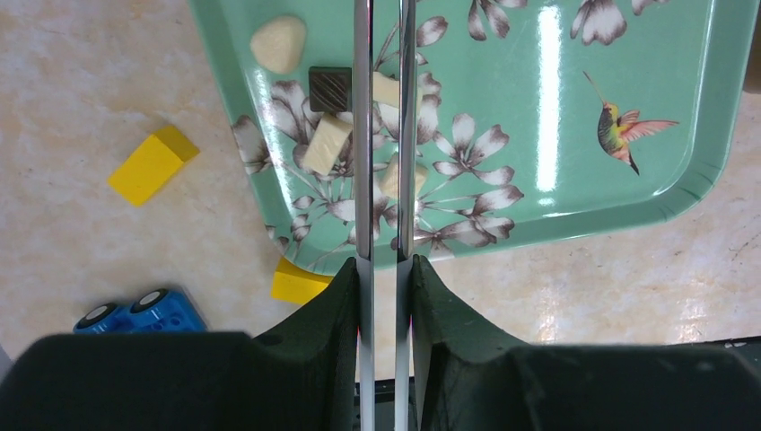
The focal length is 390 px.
Prompt: Report the longest visible dimension of the yellow block at x=165, y=152. Give it in metres. A rough figure will do.
Response: 0.06 m.

Prompt: How far is the dark ridged square at x=328, y=78 away from the yellow block at x=165, y=152 (metres)? A rough figure will do.
Response: 0.11 m.

Prompt: between the dark ridged square and the green floral tray which is further from camera
Response: The green floral tray.

